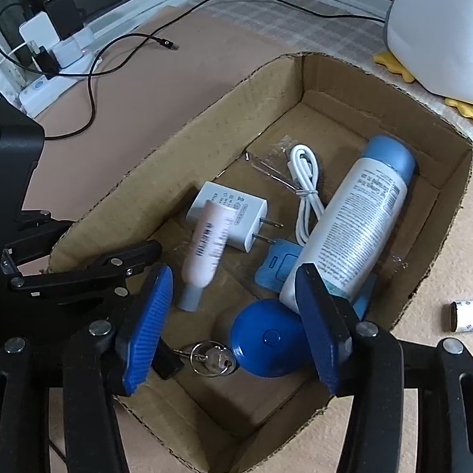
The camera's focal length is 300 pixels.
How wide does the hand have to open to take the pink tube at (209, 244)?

roughly 2.0 cm

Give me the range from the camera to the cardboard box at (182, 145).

roughly 20.3 cm

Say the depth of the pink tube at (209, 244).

roughly 18.0 cm

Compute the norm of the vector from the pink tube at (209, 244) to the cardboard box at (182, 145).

roughly 7.0 cm

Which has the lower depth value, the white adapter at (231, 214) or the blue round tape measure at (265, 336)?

the blue round tape measure

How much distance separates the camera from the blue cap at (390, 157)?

roughly 19.3 cm

